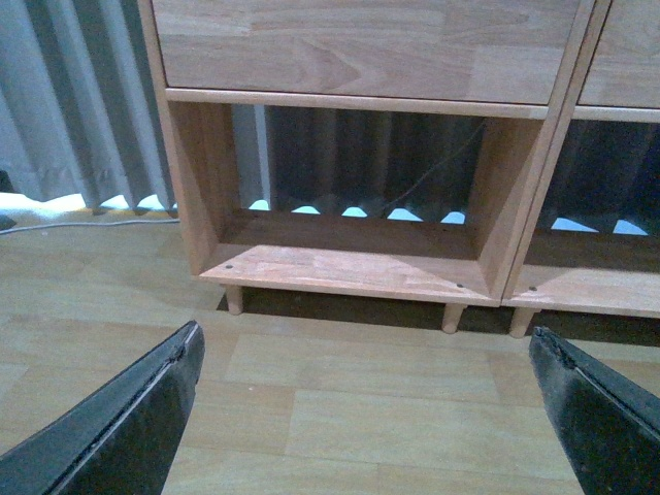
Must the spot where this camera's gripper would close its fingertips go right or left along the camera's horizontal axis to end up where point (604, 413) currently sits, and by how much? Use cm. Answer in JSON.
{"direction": "right", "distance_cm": 4.4}

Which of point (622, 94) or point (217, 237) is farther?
point (217, 237)

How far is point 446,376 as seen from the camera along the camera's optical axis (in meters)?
0.759

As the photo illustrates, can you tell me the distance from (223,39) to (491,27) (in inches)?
14.09

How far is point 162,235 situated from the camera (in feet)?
3.730

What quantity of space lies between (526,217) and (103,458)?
715 millimetres

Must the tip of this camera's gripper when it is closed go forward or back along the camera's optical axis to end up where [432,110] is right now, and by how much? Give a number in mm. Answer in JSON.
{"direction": "forward", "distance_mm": 481}

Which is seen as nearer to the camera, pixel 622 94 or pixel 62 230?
pixel 622 94

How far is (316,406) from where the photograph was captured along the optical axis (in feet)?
2.285

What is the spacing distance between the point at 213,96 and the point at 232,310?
17.47 inches

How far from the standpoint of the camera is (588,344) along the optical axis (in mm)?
804

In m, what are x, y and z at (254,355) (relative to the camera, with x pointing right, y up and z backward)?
(-0.144, -0.194, -0.784)

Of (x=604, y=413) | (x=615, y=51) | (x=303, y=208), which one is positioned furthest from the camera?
(x=303, y=208)

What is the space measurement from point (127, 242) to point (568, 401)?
1170 millimetres

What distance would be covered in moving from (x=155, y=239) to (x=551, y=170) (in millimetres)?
954

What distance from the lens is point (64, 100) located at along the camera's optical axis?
1.042 meters

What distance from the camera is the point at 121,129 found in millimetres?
1092

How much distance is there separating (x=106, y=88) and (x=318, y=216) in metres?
0.622

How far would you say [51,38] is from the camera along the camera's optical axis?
982 mm

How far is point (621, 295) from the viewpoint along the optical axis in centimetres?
78.6

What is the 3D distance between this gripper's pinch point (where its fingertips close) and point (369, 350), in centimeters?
72.9

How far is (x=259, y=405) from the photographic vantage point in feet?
2.274

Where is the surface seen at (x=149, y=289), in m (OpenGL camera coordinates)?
(-0.416, -0.082, -0.945)

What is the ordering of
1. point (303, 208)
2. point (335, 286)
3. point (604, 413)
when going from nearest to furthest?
point (604, 413), point (335, 286), point (303, 208)

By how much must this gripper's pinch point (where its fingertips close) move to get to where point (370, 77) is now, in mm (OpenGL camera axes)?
(48, 265, -467)

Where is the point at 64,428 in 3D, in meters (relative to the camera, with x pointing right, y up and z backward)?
(-0.043, -0.028, -0.066)
